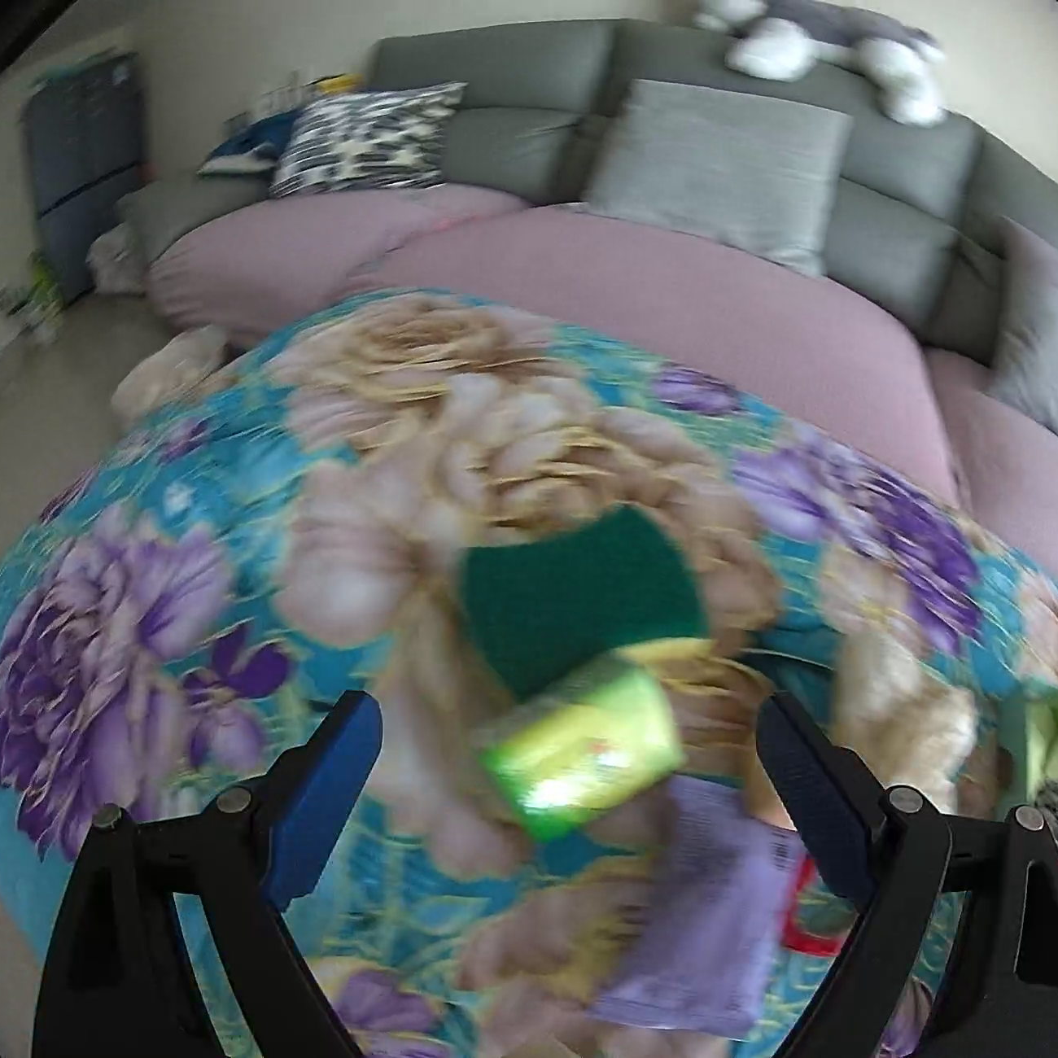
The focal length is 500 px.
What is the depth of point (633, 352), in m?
0.387
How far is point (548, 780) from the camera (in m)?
0.157
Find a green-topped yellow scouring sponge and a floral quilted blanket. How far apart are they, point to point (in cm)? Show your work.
Green-topped yellow scouring sponge: at (584, 603), depth ~ 19.9 cm
Floral quilted blanket: at (161, 570), depth ~ 21.4 cm
Offset in the image plane ~ 23.5 cm
Depth offset = 21.4 - 19.9 = 1.5 cm
Distance = sqrt(offset in the image plane**2 + depth offset**2) = sqrt(23.5**2 + 1.5**2) = 23.5 cm
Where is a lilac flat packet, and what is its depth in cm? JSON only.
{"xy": [698, 896], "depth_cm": 13.4}
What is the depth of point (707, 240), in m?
0.606
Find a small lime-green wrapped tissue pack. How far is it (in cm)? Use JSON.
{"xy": [584, 766], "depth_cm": 16.1}
